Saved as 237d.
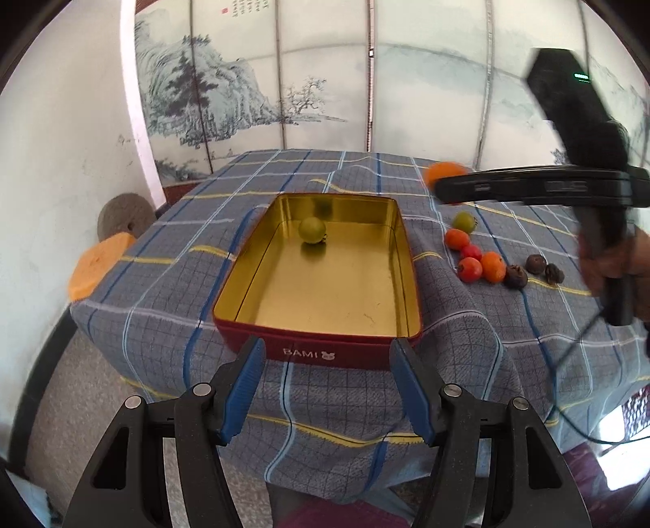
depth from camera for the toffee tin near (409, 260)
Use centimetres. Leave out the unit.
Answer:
24.9
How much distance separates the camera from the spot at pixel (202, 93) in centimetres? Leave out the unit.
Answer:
98.9
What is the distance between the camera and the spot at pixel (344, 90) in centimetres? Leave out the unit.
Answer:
84.1
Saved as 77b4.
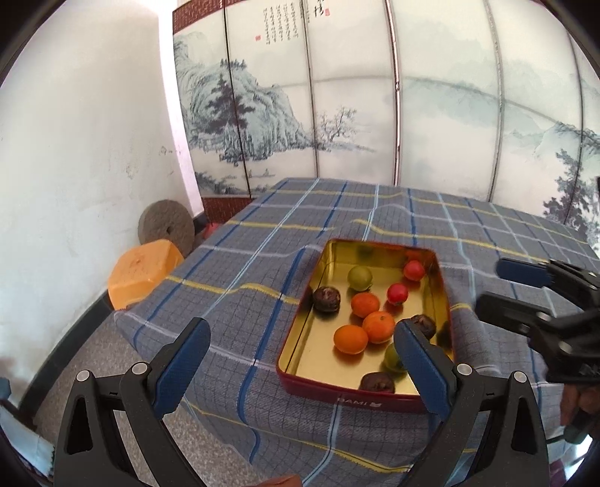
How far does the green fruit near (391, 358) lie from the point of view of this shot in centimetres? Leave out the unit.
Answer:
21.4
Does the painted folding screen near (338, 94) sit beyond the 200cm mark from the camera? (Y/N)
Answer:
N
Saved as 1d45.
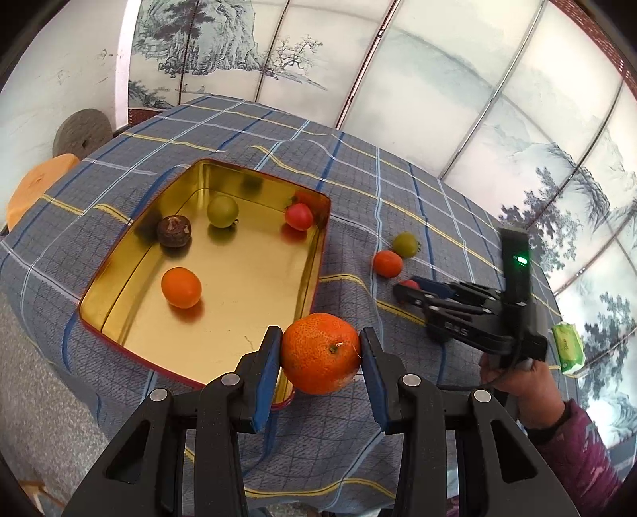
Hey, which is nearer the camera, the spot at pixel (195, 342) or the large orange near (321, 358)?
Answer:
large orange near (321, 358)
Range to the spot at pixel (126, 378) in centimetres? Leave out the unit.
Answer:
13.8
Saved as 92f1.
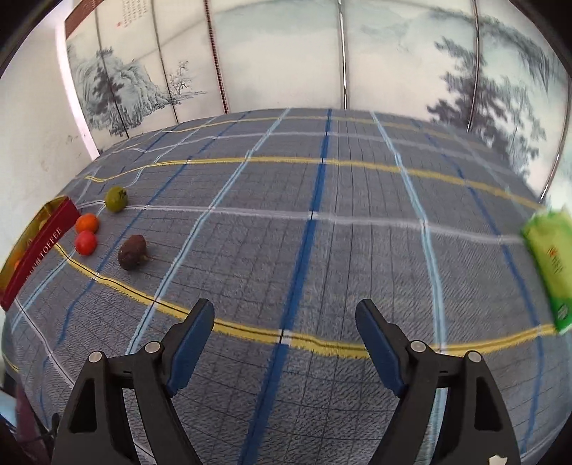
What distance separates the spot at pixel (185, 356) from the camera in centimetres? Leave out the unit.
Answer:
7.1
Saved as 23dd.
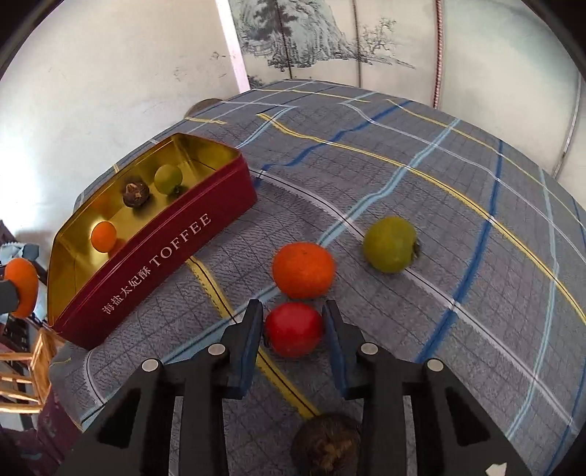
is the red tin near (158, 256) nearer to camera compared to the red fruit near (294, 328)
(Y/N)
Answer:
N
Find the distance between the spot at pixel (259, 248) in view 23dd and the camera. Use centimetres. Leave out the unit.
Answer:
16.2
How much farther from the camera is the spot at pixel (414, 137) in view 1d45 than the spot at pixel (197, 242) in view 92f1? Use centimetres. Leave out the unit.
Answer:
64.7
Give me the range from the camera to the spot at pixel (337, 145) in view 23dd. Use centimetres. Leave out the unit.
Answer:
24.9
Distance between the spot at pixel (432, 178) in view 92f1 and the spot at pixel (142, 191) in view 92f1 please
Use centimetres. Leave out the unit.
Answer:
40.1
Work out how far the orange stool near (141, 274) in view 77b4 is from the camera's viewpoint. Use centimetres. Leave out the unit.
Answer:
67.4
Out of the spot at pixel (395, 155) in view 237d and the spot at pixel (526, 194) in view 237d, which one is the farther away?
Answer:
spot at pixel (395, 155) in view 237d
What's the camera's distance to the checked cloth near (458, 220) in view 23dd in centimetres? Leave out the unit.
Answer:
16.0
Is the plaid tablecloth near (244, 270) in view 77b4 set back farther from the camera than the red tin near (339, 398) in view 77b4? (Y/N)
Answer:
Y
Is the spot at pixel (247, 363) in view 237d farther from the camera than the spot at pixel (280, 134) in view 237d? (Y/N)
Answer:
N
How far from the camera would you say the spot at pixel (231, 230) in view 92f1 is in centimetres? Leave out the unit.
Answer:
19.2
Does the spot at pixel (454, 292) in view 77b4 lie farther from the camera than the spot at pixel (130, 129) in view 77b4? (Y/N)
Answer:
N
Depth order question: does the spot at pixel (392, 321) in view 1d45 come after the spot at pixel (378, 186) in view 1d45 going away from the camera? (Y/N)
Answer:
N
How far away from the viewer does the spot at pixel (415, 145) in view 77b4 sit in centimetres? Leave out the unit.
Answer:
83.9
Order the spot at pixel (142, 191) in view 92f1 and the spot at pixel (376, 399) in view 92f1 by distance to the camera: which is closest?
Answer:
spot at pixel (376, 399) in view 92f1
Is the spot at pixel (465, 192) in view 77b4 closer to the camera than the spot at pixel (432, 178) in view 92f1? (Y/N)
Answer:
N
